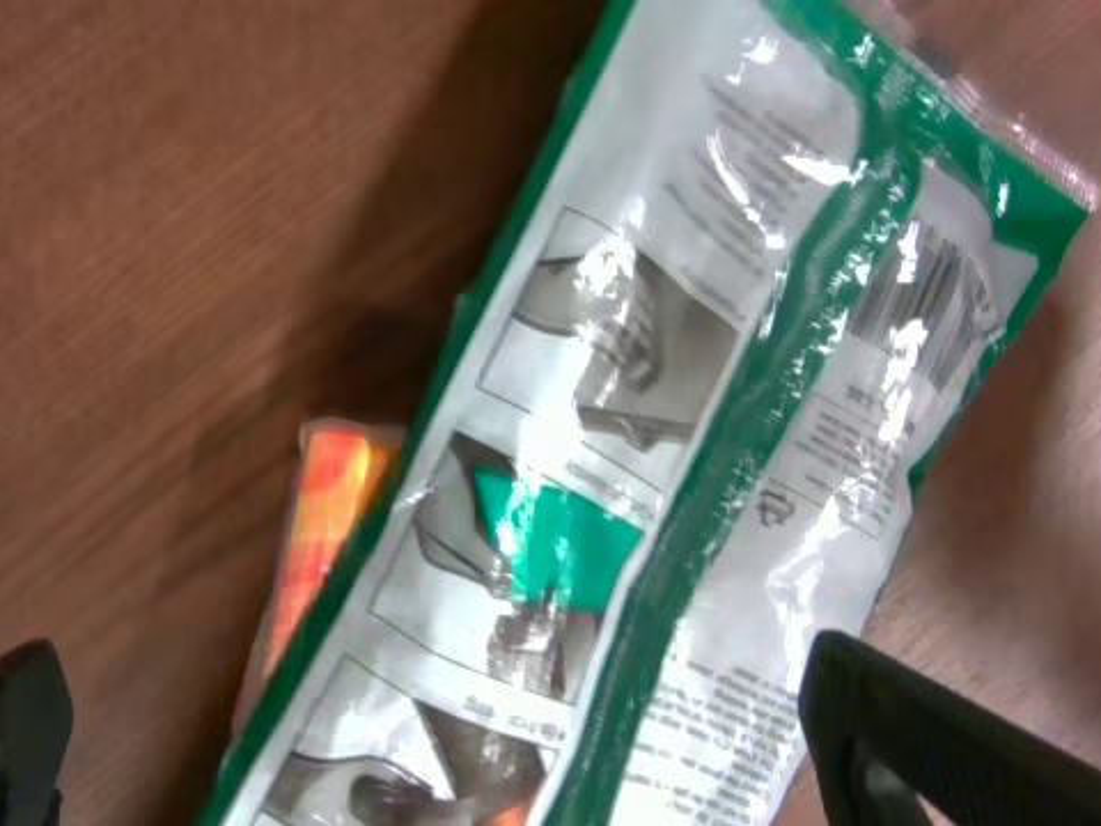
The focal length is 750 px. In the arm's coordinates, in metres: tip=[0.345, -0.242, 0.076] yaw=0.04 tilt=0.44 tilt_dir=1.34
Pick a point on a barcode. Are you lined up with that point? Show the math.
Barcode: pixel (925, 290)
Where the gripper would land: (403, 582)
Error right in the picture ~ 0.123 m
Error up in the picture ~ 0.061 m
Picture right, in the arm's axes = (cos(yaw), sin(yaw)) = (cos(0.04), sin(0.04)) = (0.999, 0.040)
Picture up, in the arm's axes = (-sin(yaw), cos(yaw)) = (-0.040, 0.999)
Move = error right * picture right + error up * picture up = 0.123 * (0.999, 0.040) + 0.061 * (-0.040, 0.999) = (0.120, 0.066) m
Target = tip + move = (0.345, -0.242) + (0.120, 0.066) = (0.465, -0.176) m
Distance to move = sqrt(0.120**2 + 0.066**2) = 0.137 m
Lined up (within 0.02 m)? 0.137 >= 0.02, so no
